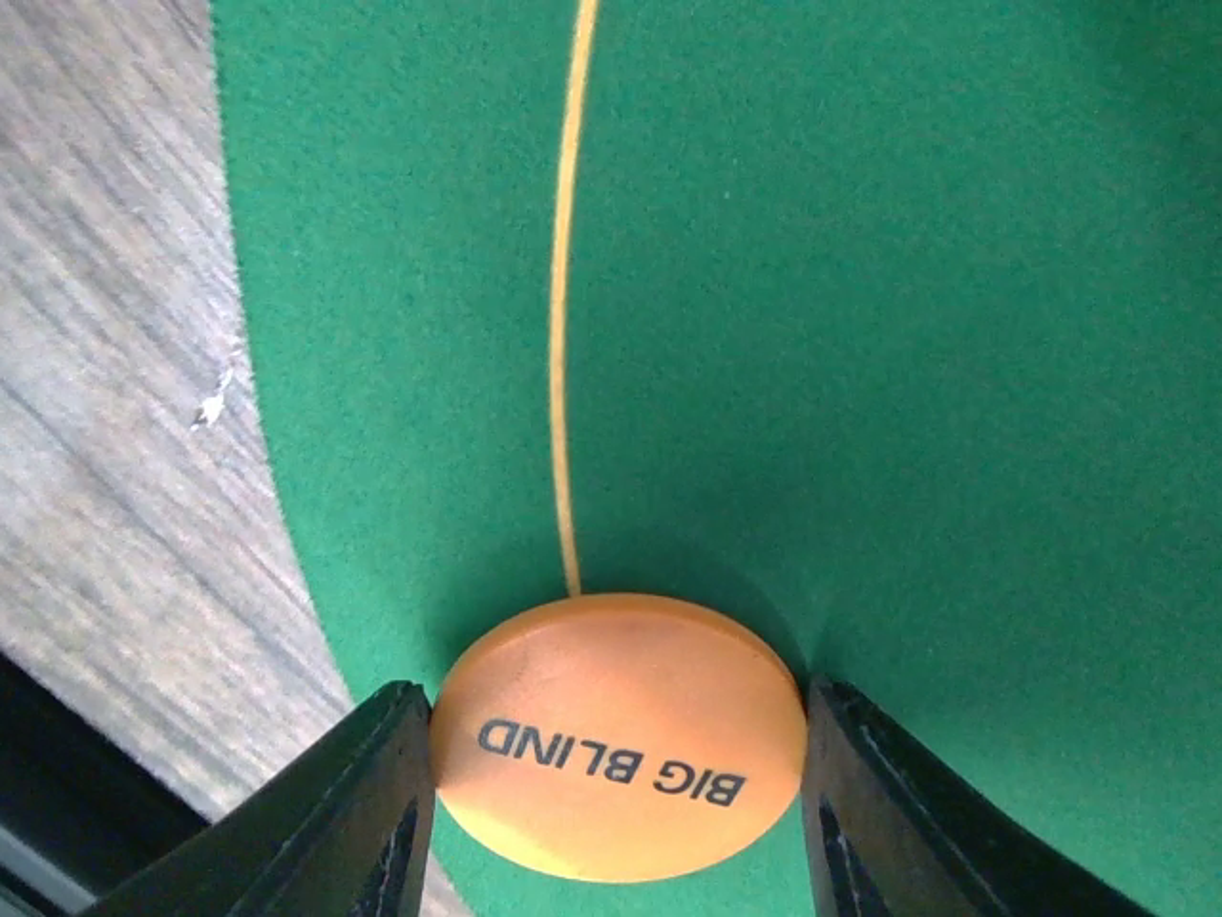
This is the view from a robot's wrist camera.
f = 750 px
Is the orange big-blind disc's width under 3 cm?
No.
